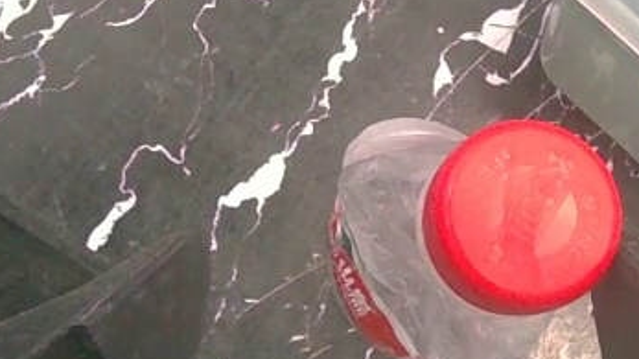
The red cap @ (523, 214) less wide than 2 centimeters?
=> no
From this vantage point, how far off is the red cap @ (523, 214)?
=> 12.1 centimeters, roughly.
